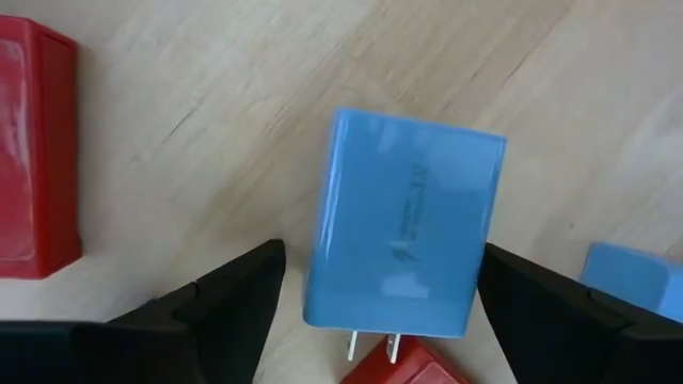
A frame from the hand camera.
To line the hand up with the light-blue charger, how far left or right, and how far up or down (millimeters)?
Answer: 4 mm to the right, then 18 mm up.
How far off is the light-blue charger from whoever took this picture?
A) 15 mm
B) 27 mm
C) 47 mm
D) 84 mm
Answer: D) 84 mm
